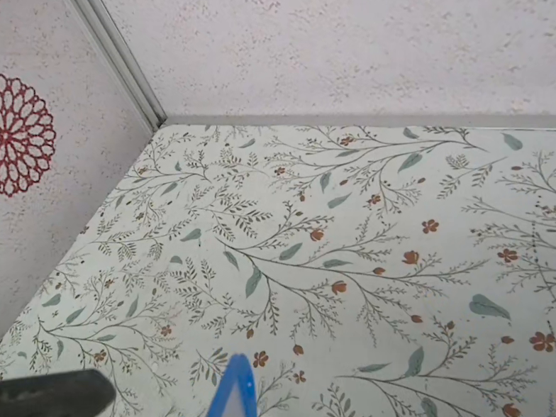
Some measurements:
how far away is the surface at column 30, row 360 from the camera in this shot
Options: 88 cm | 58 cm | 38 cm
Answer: 58 cm
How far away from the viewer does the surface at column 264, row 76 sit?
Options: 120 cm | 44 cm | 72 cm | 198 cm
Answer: 72 cm
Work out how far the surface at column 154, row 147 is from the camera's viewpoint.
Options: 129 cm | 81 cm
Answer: 81 cm
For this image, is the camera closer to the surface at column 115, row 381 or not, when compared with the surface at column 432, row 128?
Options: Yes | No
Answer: Yes
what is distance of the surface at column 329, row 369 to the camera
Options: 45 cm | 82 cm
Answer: 45 cm
